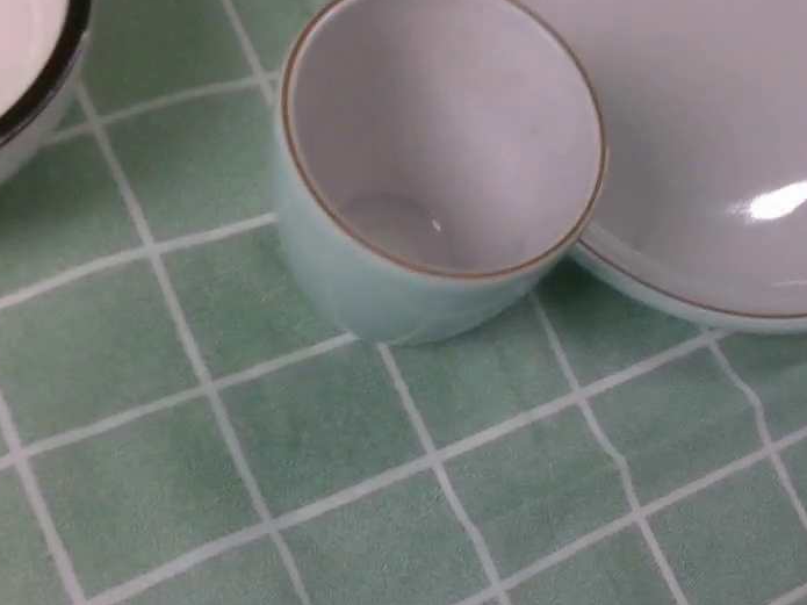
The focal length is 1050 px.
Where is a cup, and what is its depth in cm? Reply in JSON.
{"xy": [441, 155], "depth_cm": 28.5}
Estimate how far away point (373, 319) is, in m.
0.254
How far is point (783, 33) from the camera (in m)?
0.350
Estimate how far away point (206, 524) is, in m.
0.259
